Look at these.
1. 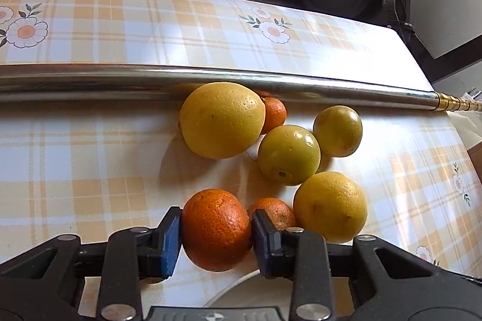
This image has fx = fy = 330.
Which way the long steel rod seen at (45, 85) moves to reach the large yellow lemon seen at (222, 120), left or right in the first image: right.
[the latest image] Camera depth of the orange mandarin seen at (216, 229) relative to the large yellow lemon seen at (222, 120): closer.
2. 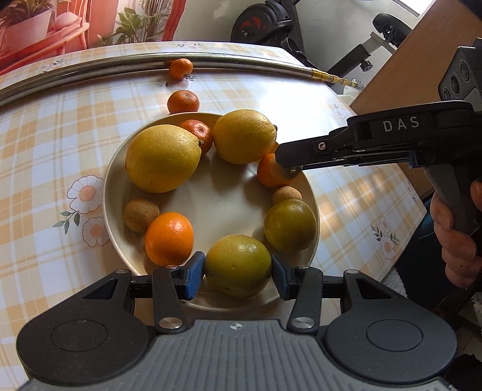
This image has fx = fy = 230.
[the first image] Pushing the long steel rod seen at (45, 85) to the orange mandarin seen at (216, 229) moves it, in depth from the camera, closer
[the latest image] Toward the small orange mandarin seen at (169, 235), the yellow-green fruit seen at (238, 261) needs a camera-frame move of 4.6 cm to the left, 1.2 cm up and 1.7 cm forward.
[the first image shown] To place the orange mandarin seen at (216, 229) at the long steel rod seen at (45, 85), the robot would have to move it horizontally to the left in the image.
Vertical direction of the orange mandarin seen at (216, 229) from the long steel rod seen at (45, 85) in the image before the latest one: down
